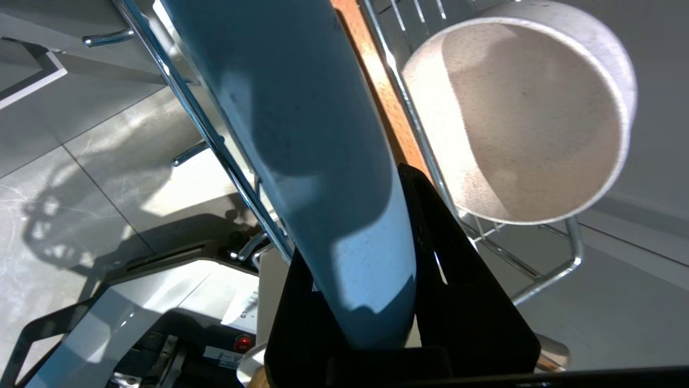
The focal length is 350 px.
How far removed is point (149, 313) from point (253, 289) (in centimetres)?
16.6

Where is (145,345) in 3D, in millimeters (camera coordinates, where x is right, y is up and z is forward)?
(-339, -250, 593)

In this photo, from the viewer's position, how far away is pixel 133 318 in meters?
0.55

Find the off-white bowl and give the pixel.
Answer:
(527, 124)

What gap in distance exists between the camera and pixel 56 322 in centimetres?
55.6

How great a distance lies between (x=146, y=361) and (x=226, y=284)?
223 millimetres

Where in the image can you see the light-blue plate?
(302,135)

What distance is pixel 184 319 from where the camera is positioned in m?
0.56

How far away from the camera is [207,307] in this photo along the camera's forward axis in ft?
1.81

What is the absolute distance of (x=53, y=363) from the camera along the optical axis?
21.55 inches

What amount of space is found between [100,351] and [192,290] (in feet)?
0.60

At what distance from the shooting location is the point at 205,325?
1.860ft

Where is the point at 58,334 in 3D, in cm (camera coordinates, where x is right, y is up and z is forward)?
(-45.9, -21.7, 55.9)

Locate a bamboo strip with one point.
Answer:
[377,81]

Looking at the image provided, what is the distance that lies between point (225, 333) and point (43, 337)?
0.942ft

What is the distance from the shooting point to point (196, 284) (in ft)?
1.76

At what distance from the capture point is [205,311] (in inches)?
21.82
